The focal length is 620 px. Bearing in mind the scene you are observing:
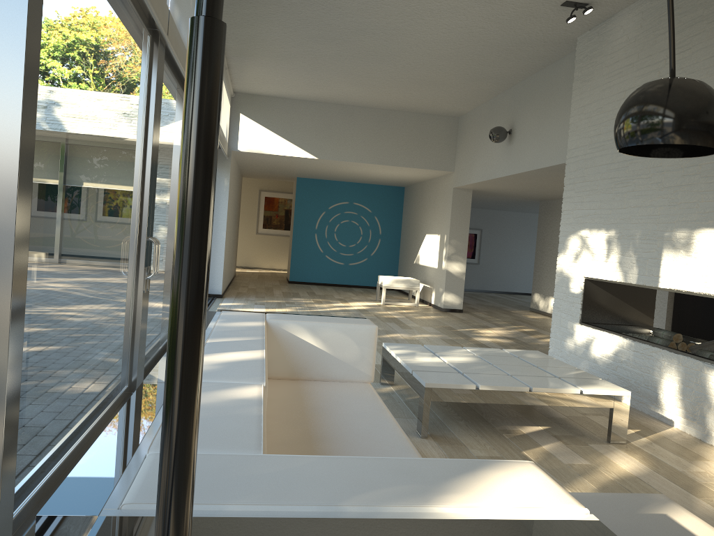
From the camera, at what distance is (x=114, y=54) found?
103 inches

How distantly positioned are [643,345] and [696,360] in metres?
0.55

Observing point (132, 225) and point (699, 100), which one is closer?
point (699, 100)

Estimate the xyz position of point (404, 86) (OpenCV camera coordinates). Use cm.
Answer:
(61, -224, 801)

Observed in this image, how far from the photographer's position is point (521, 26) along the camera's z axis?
18.1 feet

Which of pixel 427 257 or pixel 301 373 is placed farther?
pixel 427 257

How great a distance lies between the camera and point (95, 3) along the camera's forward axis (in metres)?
2.31

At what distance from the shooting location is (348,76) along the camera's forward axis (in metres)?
7.70

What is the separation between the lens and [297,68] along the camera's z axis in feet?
24.6

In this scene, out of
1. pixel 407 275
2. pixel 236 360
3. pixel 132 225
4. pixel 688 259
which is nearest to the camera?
pixel 236 360

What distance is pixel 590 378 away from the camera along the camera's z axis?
12.6ft

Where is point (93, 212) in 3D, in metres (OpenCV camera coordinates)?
(-1.06, -0.19, 2.48)

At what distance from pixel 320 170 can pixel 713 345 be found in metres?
7.89

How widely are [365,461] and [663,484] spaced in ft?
7.96

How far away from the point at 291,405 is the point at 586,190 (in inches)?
149

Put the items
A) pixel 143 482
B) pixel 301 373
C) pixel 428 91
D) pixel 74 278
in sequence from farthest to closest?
pixel 428 91 → pixel 301 373 → pixel 74 278 → pixel 143 482

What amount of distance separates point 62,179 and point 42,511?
4.76 ft

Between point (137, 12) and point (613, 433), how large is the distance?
11.1 ft

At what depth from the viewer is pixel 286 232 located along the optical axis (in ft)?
54.3

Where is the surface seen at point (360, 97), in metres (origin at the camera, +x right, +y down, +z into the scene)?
(0.05, -2.31, 8.80)

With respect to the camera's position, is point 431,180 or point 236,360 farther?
point 431,180

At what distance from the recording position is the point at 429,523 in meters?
0.94

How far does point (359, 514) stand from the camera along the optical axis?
95 centimetres
